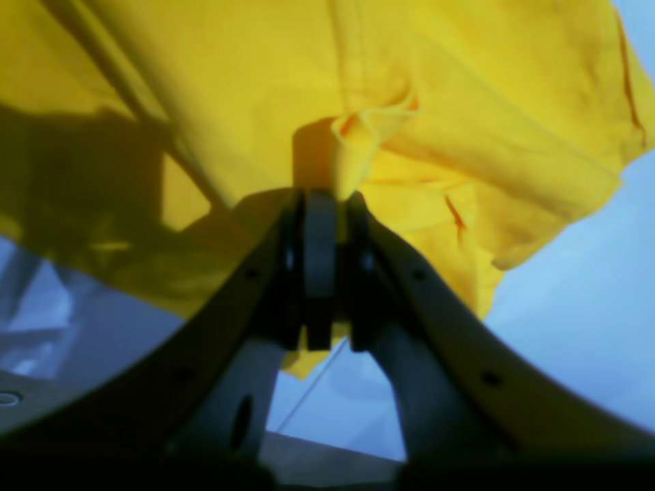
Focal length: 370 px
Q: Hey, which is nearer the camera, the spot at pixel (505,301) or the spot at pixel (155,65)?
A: the spot at pixel (155,65)
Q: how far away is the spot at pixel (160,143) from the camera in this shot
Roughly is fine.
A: 125 mm
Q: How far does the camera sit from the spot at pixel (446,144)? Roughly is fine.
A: 134 mm
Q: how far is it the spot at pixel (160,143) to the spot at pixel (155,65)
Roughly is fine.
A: 27 mm
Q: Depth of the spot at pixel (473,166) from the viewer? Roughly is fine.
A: 141 mm
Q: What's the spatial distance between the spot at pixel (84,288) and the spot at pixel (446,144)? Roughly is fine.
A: 143 mm
